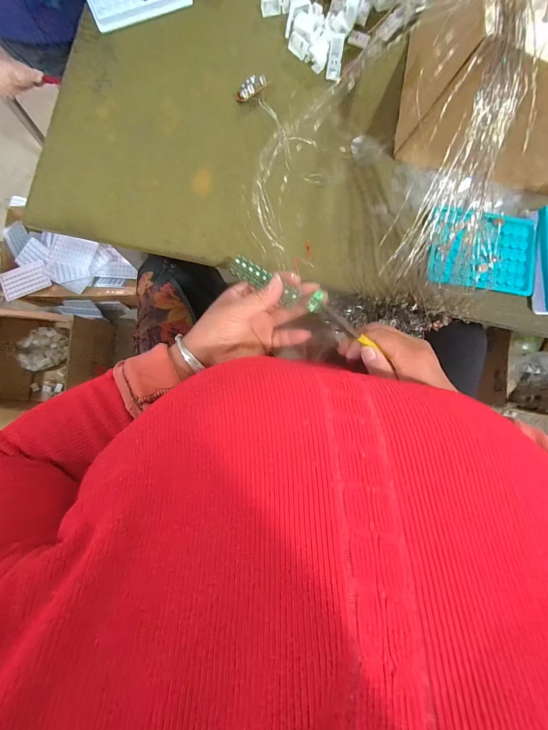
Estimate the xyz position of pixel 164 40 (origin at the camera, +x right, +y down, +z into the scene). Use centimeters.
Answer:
(-14.7, -43.4, 34.4)

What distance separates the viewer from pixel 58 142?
12.81 inches

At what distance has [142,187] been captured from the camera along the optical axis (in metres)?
0.34

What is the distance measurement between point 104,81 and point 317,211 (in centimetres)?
32.6

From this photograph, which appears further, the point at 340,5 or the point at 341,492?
the point at 340,5

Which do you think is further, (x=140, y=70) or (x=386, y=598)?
(x=140, y=70)

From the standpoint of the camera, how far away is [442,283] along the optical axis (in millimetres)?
383

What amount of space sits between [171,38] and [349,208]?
331mm

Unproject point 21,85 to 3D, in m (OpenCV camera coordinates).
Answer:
(-0.595, -0.660, 0.586)

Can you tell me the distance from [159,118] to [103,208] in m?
0.14

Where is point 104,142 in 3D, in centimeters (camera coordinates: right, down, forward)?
(-21.4, -28.1, 33.1)

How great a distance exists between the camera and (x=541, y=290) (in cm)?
39.8

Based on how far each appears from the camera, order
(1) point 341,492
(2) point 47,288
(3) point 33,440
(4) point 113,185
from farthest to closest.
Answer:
(2) point 47,288, (4) point 113,185, (3) point 33,440, (1) point 341,492

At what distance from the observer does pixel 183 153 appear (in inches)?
13.69

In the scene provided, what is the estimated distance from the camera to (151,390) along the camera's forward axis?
28.5 centimetres

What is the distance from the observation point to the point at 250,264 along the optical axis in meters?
0.33

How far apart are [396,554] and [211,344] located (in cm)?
21.3

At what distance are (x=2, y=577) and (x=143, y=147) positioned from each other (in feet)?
1.39

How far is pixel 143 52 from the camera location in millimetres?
340

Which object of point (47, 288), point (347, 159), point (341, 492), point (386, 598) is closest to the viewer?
point (386, 598)

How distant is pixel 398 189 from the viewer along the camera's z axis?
38.0 cm

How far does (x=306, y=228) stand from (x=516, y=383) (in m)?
1.13
